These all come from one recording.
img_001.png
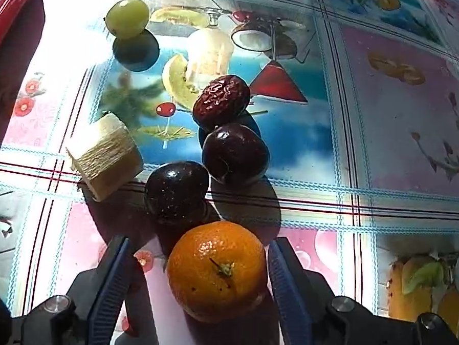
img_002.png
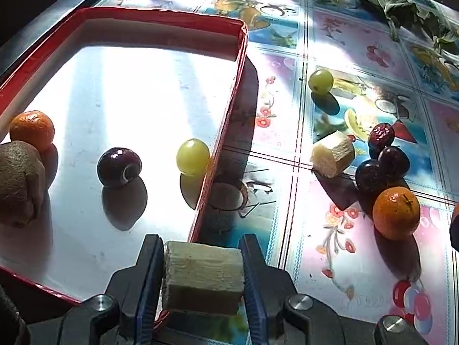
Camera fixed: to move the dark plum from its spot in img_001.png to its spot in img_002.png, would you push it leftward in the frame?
Yes
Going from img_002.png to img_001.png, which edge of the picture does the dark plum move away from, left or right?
Left
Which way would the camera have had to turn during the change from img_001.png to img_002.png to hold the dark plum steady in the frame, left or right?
Left
